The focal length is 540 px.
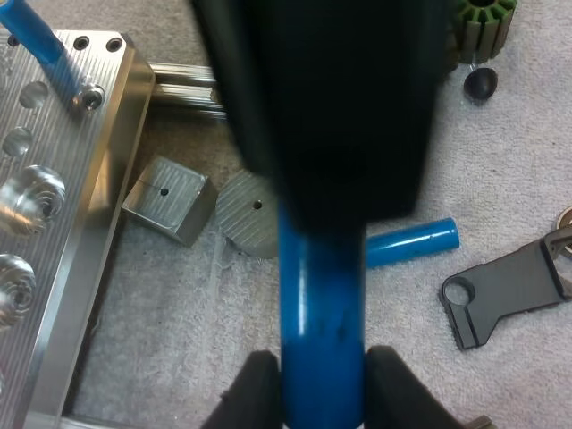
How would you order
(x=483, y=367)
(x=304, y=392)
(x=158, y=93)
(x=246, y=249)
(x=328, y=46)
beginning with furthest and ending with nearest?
(x=158, y=93) → (x=246, y=249) → (x=483, y=367) → (x=304, y=392) → (x=328, y=46)

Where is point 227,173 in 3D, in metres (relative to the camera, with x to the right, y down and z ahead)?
(-0.045, -0.033, 0.353)

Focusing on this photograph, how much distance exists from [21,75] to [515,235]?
30.6cm

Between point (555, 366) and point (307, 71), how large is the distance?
0.275 metres

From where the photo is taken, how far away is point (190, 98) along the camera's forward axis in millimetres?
349

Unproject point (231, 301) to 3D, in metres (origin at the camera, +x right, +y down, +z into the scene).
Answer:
(-0.039, 0.046, 0.326)

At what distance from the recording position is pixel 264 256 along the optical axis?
0.326 m

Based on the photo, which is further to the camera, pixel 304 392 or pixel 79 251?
pixel 79 251

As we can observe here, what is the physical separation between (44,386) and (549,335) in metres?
0.266

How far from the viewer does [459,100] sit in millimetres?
343

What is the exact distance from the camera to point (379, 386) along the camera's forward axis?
8.4 cm

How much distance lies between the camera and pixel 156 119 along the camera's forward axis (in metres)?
0.374

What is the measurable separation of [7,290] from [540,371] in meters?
0.284

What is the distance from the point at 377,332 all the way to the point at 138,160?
19.2 cm

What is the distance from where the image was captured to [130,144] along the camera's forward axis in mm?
334

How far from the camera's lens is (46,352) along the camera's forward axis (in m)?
0.282

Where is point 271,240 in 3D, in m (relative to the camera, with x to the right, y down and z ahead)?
(-0.015, 0.009, 0.305)

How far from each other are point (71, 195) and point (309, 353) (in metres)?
0.247

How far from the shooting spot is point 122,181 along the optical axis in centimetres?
33.2

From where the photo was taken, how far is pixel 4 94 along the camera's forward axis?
1.076 feet

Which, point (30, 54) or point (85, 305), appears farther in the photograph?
point (30, 54)

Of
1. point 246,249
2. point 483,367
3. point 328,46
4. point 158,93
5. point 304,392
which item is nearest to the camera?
point 328,46
